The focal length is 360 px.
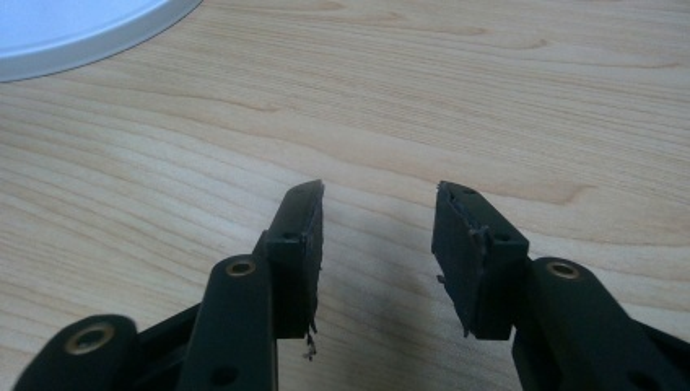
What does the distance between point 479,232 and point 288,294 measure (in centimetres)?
4.2

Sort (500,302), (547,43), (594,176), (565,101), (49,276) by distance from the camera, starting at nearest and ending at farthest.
(500,302) < (49,276) < (594,176) < (565,101) < (547,43)

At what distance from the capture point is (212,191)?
0.139 meters

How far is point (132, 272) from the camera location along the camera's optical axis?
0.396ft

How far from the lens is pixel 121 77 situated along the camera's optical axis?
0.177m

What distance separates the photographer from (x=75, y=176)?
0.143m

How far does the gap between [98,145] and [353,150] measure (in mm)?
111

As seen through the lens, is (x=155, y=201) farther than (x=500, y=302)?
Yes

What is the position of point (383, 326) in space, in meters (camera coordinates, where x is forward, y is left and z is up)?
(0.112, -0.012, -0.042)

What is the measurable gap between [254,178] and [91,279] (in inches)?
2.57

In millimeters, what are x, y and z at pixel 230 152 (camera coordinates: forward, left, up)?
(150, 48, 18)

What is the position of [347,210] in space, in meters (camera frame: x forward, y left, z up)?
(0.135, -0.001, -0.006)

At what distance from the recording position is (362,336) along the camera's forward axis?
0.110 meters

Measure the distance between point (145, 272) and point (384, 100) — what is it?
123mm

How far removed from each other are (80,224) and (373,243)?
0.109 metres

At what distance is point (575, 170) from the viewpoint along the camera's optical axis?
0.146 meters

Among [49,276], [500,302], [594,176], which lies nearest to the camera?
[500,302]

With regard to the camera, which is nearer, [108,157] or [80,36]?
[108,157]

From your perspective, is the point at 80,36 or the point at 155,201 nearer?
the point at 155,201

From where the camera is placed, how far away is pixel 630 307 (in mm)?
115

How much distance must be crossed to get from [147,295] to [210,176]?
50 millimetres

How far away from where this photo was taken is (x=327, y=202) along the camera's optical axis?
137 mm

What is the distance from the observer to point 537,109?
0.543ft
